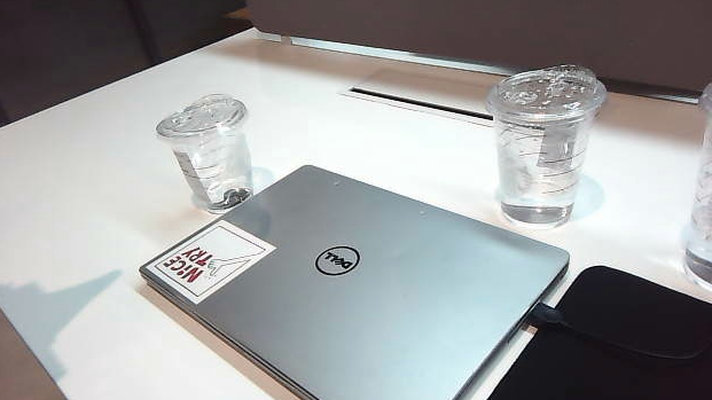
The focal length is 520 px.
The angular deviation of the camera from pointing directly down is 58°.
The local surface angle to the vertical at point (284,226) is 90°.
